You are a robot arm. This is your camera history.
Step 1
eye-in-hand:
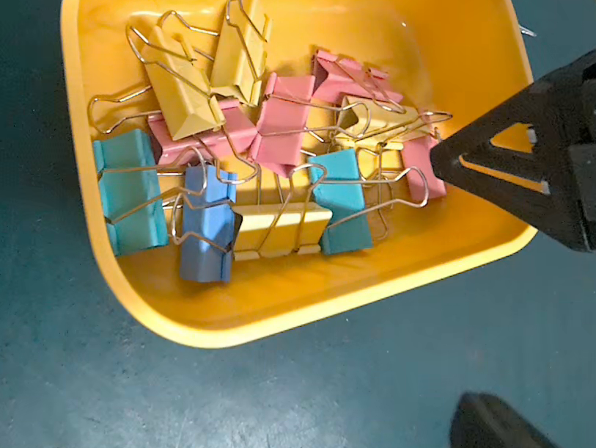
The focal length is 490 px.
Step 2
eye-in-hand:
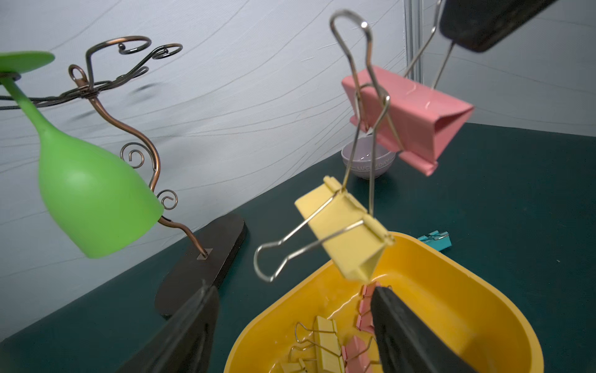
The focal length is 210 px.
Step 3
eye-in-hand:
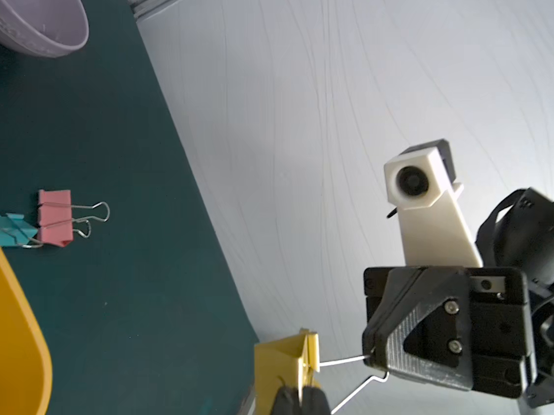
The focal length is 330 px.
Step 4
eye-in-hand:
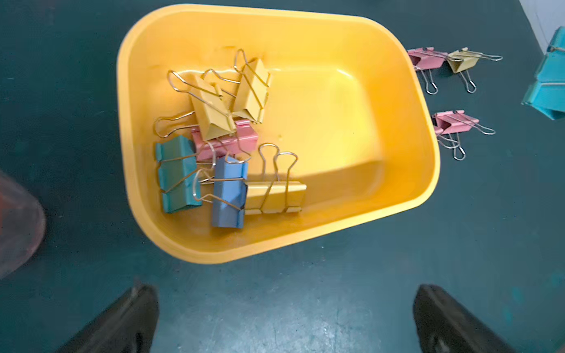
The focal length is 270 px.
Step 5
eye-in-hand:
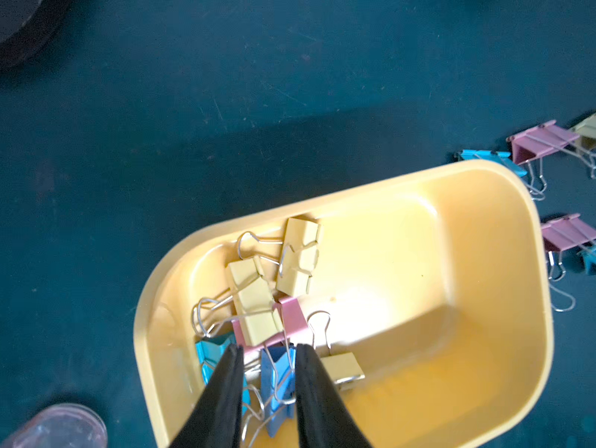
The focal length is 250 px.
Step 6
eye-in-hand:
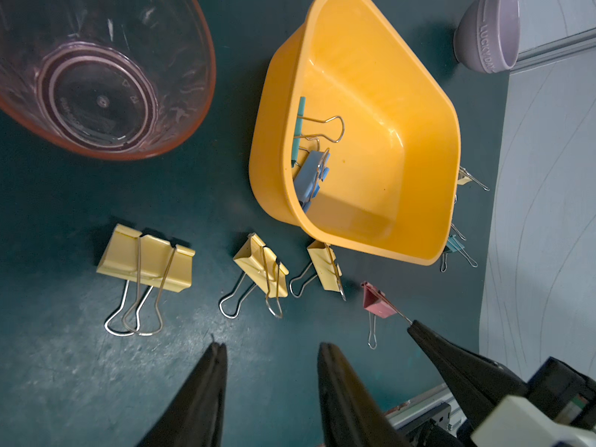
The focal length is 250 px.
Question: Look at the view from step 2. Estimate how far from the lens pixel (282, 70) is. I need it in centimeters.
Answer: Around 49.8 cm

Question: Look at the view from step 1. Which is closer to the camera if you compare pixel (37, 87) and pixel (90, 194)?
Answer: Pixel (90, 194)

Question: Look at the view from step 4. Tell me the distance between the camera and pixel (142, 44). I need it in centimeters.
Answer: Around 17.9 cm

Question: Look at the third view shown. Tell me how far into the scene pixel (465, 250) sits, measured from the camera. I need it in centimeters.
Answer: Around 19.8 cm

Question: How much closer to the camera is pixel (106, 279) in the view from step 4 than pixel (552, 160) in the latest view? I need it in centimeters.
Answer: 41.0 cm

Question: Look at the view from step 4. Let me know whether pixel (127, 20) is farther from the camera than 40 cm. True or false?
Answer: False

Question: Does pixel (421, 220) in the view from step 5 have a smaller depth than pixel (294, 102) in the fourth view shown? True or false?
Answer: True

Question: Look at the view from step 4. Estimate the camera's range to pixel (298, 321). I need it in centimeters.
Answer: Around 24.0 cm

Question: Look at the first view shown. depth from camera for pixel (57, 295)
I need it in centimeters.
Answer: Around 21.5 cm

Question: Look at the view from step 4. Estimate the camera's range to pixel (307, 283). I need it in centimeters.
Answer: Around 24.8 cm

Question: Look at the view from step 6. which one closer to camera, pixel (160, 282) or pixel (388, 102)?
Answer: Pixel (160, 282)

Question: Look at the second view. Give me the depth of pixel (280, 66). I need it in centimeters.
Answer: Around 49.3 cm

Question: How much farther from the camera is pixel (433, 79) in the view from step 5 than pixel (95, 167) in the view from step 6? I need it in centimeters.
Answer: 9.4 cm

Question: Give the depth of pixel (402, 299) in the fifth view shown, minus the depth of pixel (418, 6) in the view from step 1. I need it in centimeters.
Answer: -7.6 cm

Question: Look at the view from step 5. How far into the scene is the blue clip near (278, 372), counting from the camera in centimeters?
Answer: Around 17.8 cm

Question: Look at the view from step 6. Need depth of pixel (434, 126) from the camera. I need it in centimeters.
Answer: Around 29.9 cm

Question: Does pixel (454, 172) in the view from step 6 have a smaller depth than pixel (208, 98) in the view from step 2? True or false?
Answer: True

